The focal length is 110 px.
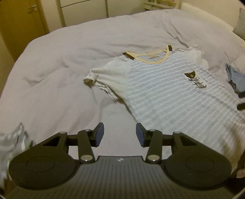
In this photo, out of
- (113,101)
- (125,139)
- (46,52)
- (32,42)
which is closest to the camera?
(125,139)

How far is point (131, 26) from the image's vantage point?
733mm

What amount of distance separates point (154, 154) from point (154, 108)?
0.278 meters

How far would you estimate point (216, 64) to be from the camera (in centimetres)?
46.3

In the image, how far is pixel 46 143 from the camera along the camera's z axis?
7.3 cm

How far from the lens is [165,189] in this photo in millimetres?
37

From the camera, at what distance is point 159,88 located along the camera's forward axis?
38.3cm

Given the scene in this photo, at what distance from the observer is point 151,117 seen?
12.38 inches

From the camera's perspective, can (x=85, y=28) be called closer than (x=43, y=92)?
No

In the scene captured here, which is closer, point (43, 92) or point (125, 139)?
point (125, 139)

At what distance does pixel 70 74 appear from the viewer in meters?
0.438

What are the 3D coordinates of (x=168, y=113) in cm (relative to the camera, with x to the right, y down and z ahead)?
(13.6, 4.0, 31.9)

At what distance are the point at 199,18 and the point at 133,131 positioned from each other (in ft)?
4.387

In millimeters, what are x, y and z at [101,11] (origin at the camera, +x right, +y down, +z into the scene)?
(-336, -1400, 1375)

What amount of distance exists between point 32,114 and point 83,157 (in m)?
0.413

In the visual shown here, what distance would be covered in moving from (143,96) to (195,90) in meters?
0.213

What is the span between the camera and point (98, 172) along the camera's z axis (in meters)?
0.050
